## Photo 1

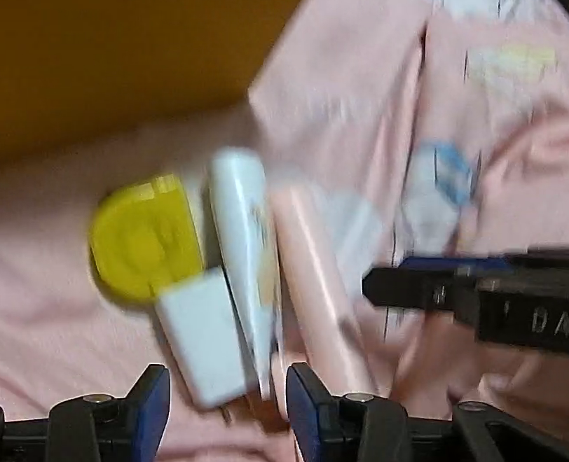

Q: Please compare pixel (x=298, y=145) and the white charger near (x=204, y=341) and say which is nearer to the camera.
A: The white charger near (x=204, y=341), it seems.
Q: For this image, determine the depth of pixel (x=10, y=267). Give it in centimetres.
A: Maybe 21.5 centimeters.
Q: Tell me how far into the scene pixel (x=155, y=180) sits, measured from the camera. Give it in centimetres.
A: 24.6 centimeters, roughly.
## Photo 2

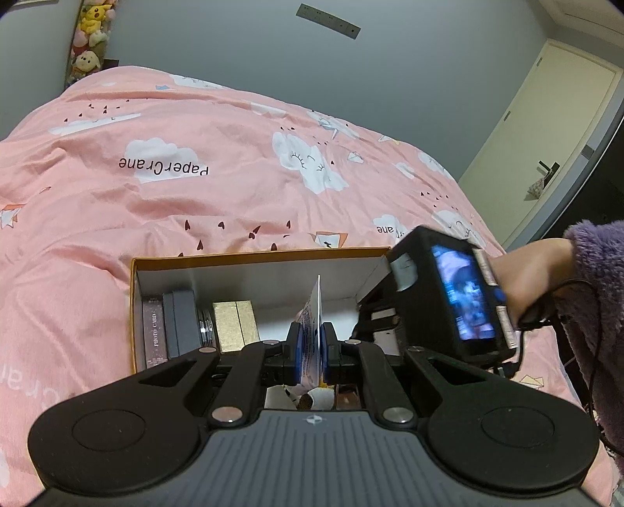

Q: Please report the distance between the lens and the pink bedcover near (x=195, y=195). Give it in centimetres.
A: I'd estimate 43.3 centimeters.
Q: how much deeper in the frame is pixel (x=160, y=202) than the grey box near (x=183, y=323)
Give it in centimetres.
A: Around 14.2 centimeters, I think.
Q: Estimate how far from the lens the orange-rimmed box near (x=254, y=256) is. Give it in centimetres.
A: Close to 28.8 centimeters.
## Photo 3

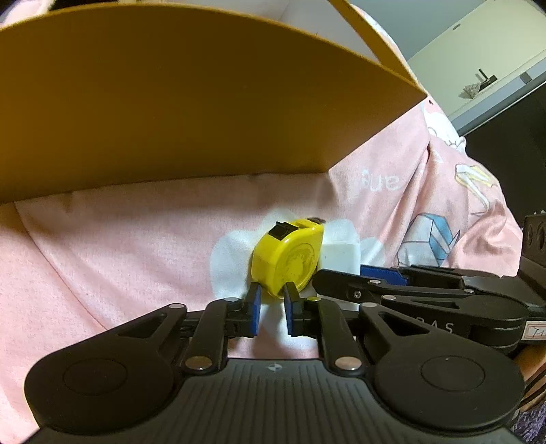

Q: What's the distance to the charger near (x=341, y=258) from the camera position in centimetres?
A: Roughly 18.9 centimeters from the viewpoint.
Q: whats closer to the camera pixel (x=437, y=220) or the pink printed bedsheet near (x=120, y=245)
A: That's the pink printed bedsheet near (x=120, y=245).
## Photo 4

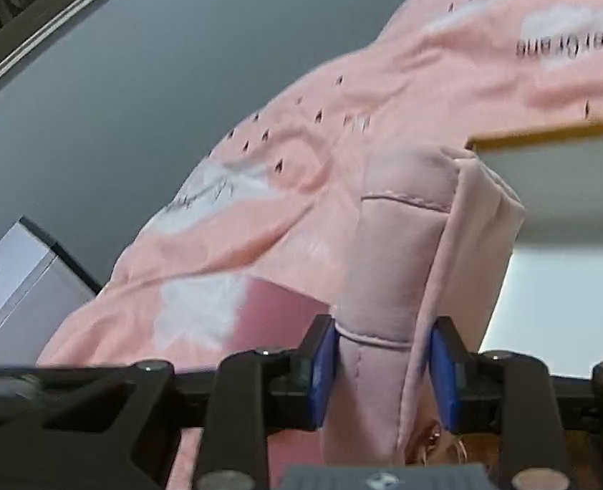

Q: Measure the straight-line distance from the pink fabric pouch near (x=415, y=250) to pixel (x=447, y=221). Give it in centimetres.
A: About 1.1 centimeters apart.
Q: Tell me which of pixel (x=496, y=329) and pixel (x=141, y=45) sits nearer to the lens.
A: Pixel (x=496, y=329), I think.
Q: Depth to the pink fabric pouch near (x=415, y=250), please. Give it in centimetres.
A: Maybe 12.8 centimeters.
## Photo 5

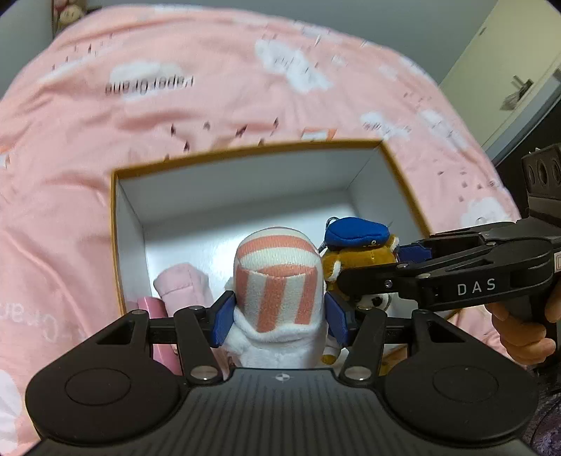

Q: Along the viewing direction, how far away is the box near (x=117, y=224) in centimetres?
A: It's about 18.7 centimeters away.
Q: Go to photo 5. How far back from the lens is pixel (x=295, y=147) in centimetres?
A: It's roughly 26.2 centimeters from the lens.
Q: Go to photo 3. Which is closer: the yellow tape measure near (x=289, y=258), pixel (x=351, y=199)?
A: The yellow tape measure near (x=289, y=258) is nearer.
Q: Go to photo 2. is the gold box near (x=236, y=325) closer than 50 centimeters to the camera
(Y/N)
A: Y
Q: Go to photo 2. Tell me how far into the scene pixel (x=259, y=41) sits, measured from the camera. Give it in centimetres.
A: I'd say 146.6 centimeters.
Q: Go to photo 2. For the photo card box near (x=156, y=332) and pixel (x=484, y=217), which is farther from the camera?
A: Pixel (x=484, y=217) sits farther back.
